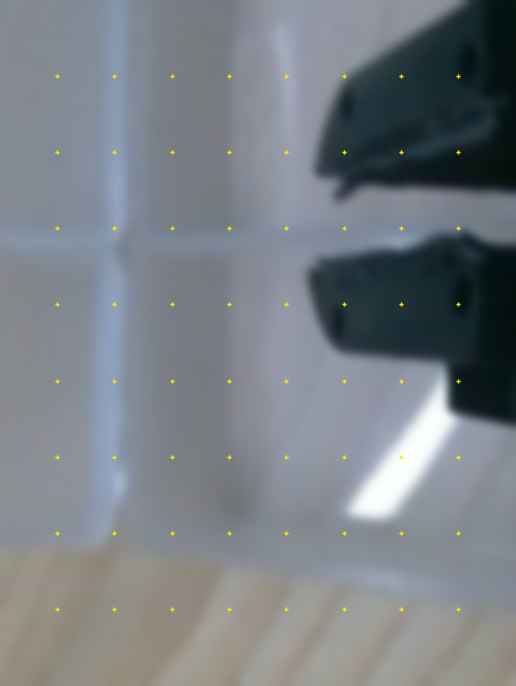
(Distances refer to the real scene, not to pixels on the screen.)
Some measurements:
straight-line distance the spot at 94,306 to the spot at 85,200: 0.7 inches
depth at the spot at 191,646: 6.4 inches
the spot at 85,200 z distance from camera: 6.5 inches
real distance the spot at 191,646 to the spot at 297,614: 0.9 inches
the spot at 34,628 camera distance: 7.3 inches
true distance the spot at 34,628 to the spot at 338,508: 2.9 inches
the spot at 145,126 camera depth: 6.2 inches
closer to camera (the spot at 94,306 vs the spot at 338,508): The spot at 338,508
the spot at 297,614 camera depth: 5.9 inches
